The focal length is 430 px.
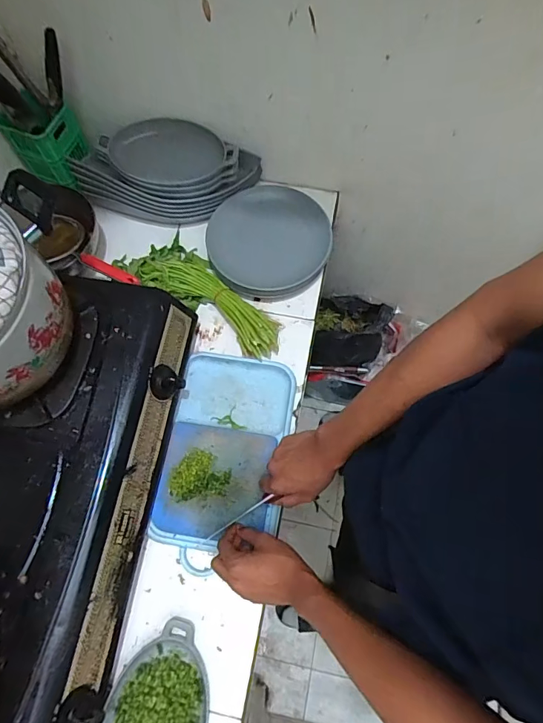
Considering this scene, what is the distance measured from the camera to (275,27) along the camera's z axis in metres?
0.608

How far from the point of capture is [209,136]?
2.528 feet

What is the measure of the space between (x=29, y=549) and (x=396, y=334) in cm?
102.2

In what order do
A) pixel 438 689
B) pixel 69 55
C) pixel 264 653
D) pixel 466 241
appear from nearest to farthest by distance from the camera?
pixel 438 689, pixel 69 55, pixel 466 241, pixel 264 653

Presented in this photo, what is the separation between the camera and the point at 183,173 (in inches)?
31.82

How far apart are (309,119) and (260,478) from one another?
603 millimetres

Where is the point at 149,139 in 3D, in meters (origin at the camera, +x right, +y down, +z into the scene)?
(-0.217, -0.396, 0.763)

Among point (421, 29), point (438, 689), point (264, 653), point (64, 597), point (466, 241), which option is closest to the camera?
point (438, 689)

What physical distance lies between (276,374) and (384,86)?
18.88 inches

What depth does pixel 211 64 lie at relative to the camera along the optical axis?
69.0 cm

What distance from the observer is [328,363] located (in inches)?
46.20

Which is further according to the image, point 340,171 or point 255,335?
point 340,171

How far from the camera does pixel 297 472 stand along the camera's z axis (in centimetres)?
57.0

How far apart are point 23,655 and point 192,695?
8.76 inches

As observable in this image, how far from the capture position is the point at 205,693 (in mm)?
570

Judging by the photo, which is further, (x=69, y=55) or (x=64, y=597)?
(x=69, y=55)

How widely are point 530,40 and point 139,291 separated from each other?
0.633m

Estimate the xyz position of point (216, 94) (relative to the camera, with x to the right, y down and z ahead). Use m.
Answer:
(-0.095, -0.466, 0.747)

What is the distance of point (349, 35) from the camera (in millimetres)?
586

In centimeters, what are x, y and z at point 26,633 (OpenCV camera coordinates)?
(-28.7, 31.9, 50.0)

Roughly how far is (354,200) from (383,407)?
57.5cm

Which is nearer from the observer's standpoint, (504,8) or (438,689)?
(438,689)

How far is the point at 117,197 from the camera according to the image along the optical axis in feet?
2.652
